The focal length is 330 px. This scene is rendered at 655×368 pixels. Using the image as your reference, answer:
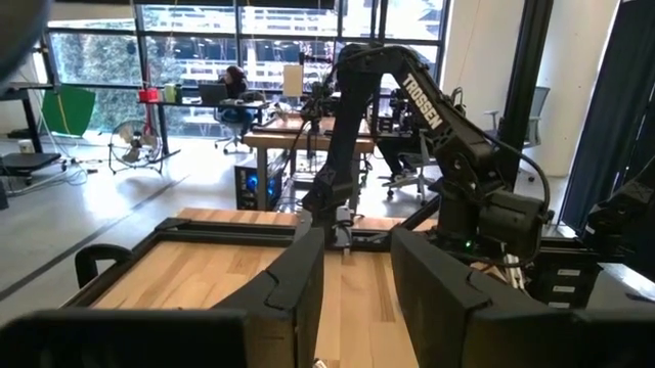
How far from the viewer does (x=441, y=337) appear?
7.0cm

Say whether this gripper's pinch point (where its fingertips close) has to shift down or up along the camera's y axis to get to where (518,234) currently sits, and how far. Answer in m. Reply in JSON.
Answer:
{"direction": "down", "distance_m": 0.041}

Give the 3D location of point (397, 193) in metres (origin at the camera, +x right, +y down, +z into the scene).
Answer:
(0.670, 0.064, 3.280)

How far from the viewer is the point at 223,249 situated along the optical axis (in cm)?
71.7

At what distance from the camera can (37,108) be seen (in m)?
3.793

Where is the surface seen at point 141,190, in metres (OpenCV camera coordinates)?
(-1.896, 0.035, 3.325)

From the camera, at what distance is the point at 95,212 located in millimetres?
2813

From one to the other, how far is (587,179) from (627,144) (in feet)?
1.257

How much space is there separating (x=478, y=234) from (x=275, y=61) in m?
4.227

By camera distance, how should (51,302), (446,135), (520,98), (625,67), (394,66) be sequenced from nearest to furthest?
(446,135), (394,66), (520,98), (51,302), (625,67)

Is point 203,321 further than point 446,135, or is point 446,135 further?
point 446,135

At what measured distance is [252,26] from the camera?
417.0 centimetres

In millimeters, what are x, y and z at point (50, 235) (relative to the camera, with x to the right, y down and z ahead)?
(-2057, 357, 2417)

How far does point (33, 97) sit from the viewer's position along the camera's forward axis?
12.169 ft

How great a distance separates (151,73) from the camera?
4377mm

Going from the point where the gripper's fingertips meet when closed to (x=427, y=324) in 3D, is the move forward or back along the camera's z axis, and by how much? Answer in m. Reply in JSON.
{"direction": "back", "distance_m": 0.032}

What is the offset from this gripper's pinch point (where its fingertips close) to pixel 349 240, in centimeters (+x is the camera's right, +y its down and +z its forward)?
(3.3, 9.7, 61.1)

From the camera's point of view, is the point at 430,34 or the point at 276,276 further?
the point at 430,34

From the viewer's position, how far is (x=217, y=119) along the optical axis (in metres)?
3.916

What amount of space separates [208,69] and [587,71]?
431.1 centimetres

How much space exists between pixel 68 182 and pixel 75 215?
1.008 meters

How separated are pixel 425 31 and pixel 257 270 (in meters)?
4.131

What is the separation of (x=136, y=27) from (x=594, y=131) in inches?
200.55

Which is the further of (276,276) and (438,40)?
(438,40)

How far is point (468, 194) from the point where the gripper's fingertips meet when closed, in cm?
38.7

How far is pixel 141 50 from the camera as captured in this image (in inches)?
169.40

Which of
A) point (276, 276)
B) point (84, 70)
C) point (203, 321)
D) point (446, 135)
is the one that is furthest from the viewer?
point (84, 70)
